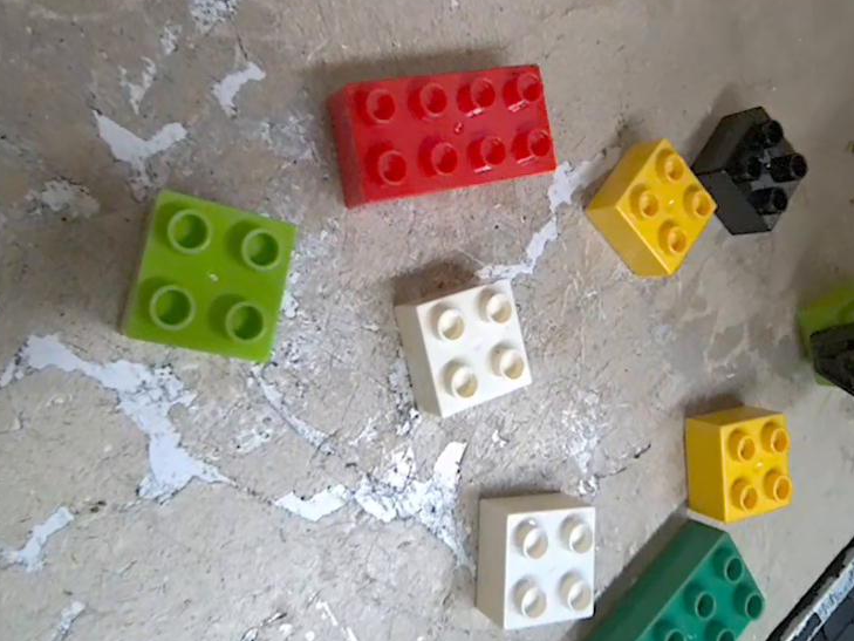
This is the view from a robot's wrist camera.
Is the yellow brick @ (x=647, y=212) too wide for fingers limited to a 3 inches opening? (Y/N)
N

Picture the camera frozen in place: which way must the yellow brick @ (x=647, y=212) move to reach the horizontal centre of the image?
Left

